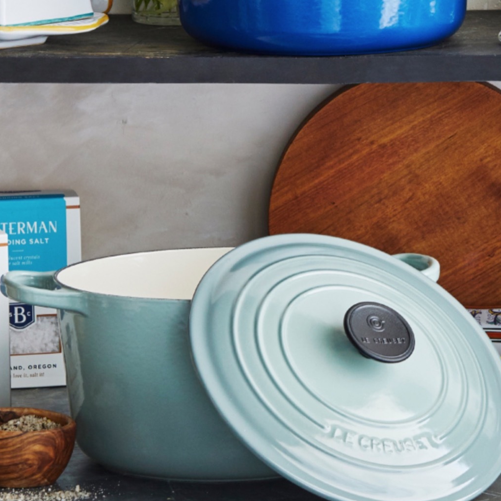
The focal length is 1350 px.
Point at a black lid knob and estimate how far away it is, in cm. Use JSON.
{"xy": [379, 332], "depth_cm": 92.2}
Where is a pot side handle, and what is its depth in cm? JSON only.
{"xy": [41, 291], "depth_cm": 94.3}
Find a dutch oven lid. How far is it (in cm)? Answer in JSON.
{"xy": [352, 373], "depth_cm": 92.2}
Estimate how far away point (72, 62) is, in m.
0.967
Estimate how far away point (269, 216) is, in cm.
123.6
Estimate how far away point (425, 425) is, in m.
0.922
